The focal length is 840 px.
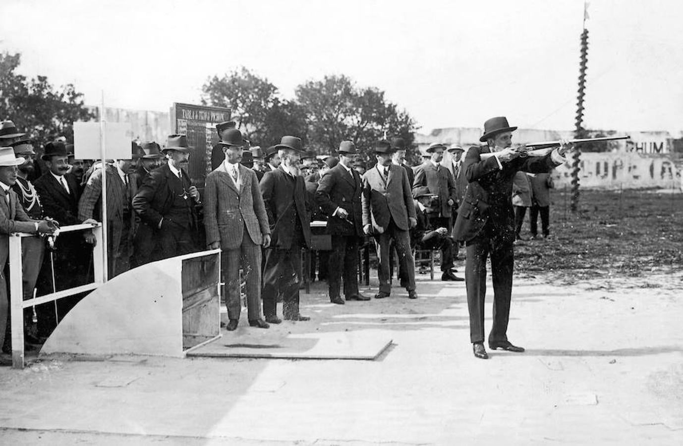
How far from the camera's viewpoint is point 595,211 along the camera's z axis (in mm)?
34625

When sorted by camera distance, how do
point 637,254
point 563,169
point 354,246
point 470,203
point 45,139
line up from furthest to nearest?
point 563,169 > point 45,139 > point 637,254 > point 354,246 > point 470,203

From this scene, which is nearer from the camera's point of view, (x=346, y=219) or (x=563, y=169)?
(x=346, y=219)

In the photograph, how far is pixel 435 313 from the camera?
9984mm

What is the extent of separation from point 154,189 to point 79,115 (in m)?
26.2

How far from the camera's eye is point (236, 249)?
9.14 meters

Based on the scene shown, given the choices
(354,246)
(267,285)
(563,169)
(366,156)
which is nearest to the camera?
(267,285)

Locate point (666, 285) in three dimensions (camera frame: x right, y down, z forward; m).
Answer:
(4.68, 0.90, 12.10)

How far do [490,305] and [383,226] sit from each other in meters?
1.89

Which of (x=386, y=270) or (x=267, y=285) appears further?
(x=386, y=270)

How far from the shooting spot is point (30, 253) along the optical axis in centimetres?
783

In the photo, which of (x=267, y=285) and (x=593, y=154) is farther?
(x=593, y=154)

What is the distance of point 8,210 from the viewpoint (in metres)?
7.44

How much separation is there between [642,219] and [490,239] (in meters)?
23.0

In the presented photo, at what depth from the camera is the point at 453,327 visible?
9023 millimetres

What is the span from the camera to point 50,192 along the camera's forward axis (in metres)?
8.95

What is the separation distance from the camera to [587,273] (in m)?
13.7

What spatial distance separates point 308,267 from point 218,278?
11.2 feet

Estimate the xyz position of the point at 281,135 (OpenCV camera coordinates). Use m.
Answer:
(-3.11, -4.51, 43.38)

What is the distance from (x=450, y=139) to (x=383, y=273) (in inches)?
1188

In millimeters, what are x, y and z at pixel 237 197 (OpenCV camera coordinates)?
(-1129, -272, 9148)

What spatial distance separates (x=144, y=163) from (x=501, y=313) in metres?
5.59

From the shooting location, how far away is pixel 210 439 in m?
5.22
